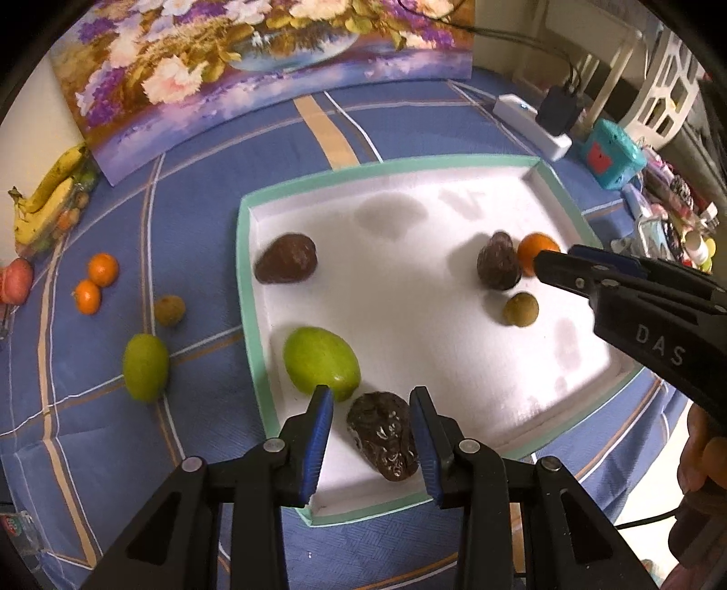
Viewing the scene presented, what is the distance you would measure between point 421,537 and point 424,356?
127mm

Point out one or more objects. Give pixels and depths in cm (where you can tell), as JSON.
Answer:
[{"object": "flower painting", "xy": [255, 59]}, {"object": "small brown fruit", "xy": [169, 310], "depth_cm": 16.8}]

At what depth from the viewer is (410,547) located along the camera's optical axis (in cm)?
13.9

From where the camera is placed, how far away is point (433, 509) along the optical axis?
0.149 m

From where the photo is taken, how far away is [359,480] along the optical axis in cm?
15.4

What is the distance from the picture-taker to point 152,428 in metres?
0.156

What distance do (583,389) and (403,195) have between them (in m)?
0.225

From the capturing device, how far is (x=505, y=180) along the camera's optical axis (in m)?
0.234

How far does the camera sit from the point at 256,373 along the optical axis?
0.148m

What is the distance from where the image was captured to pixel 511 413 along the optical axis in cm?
16.8

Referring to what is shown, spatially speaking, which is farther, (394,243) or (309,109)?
(309,109)

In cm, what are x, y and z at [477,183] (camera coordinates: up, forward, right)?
(13.0, 23.0, 10.5)

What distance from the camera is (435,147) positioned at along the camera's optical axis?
24.0 cm

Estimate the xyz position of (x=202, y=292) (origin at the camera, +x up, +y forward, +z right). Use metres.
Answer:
(0.020, 0.190, -0.129)

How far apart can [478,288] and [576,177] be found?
255mm

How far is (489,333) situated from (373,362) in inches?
3.35

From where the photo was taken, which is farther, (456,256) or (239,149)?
(239,149)

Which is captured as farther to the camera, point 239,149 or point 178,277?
point 239,149
